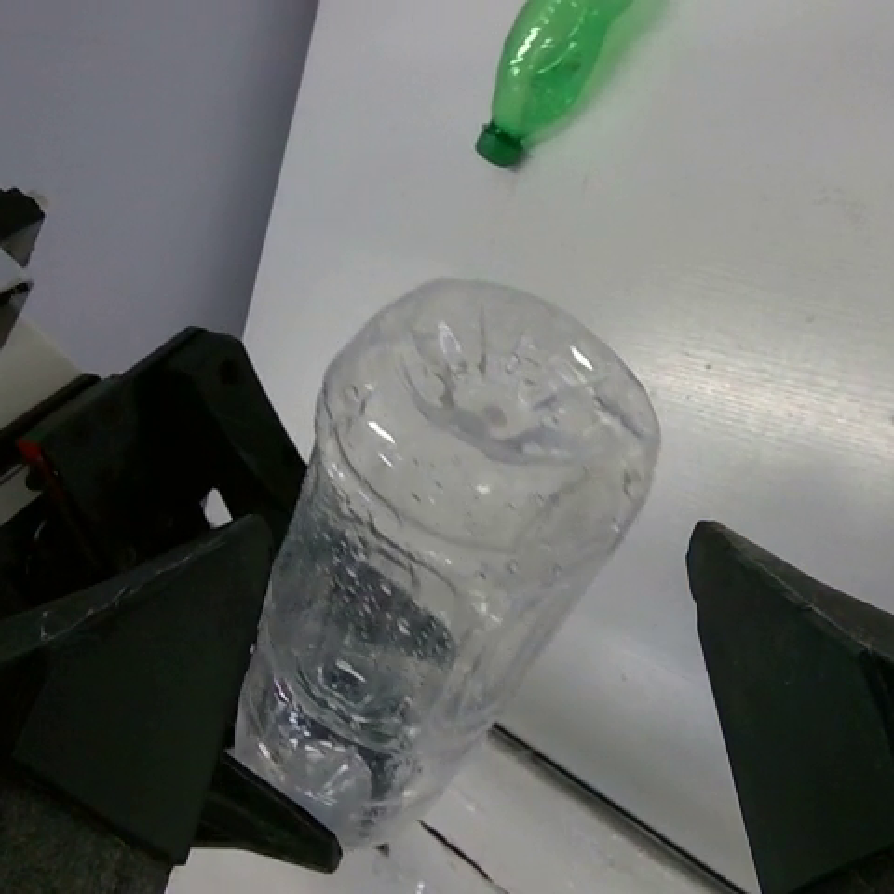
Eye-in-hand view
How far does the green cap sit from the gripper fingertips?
0.436 m.
